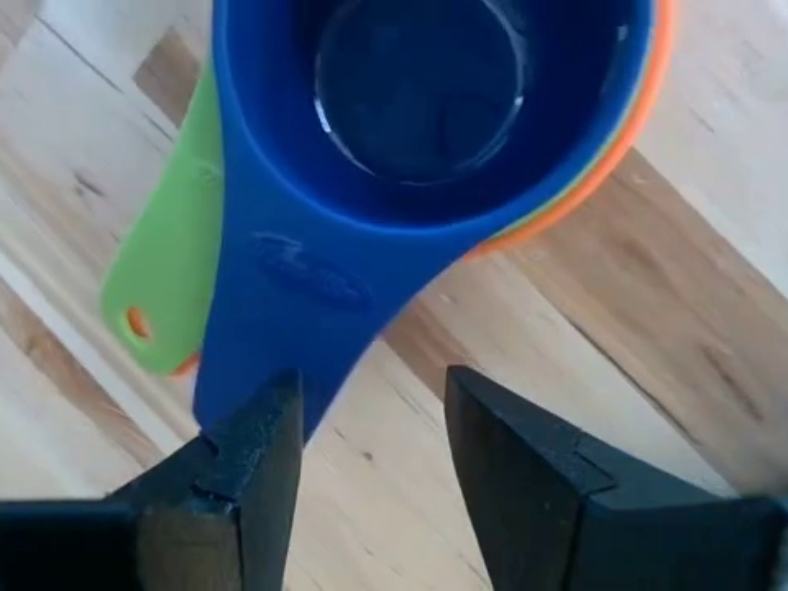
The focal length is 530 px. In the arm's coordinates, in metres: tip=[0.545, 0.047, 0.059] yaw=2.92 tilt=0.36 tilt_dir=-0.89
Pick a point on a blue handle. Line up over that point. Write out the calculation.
Blue handle: at (279, 304)
Going straight down, the gripper lands at: (418, 333)
Gap right in the image: about -0.021 m
Gap up in the image: about 0.017 m
Image right, in the arm's axes = (cos(yaw), sin(yaw)) = (cos(2.92), sin(2.92)) = (-0.976, 0.220)
Image up, in the arm's axes = (-sin(yaw), cos(yaw)) = (-0.220, -0.976)
Move = gap right * image right + gap up * image up = -0.021 * (-0.976, 0.220) + 0.017 * (-0.220, -0.976) = (0.017, -0.021) m
Target = tip + move = (0.545, 0.047) + (0.017, -0.021) = (0.562, 0.026) m
Length of the move = sqrt(0.017^2 + (-0.021)^2) = 0.027 m
Lined up already (within 0.02 m)? 0.027 >= 0.02, so no
